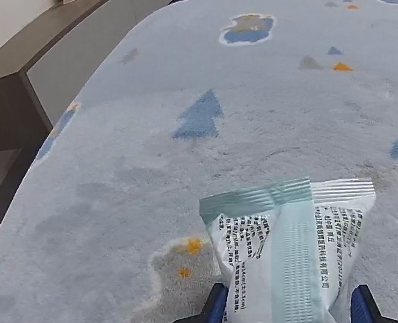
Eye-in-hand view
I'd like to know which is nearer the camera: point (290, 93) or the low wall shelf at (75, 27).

Point (290, 93)

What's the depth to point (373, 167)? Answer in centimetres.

Around 17.1 cm

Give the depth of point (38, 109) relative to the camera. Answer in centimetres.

Around 67.0 cm

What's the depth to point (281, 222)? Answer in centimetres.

Around 11.6 cm

